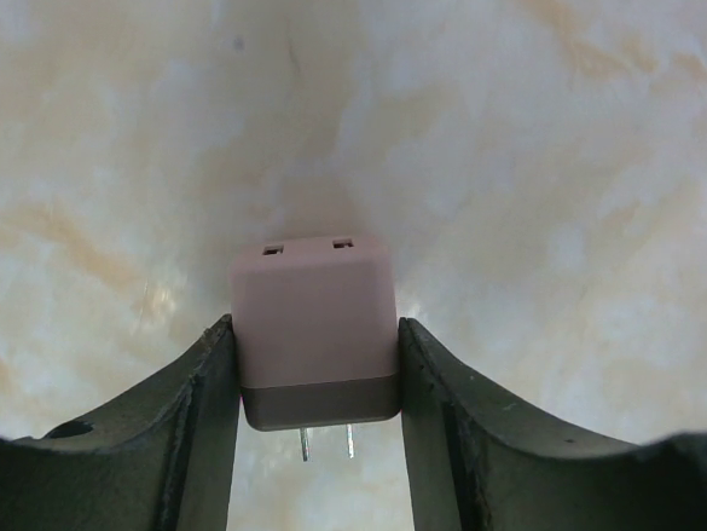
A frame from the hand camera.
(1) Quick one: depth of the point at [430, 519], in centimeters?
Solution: about 10.3 centimeters
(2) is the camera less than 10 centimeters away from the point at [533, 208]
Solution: no
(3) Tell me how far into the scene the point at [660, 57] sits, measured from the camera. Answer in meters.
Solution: about 0.156 meters
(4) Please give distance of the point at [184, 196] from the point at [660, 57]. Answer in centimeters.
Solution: about 14.4 centimeters
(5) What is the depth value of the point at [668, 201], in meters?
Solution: about 0.171 meters
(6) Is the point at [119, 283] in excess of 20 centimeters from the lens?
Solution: no
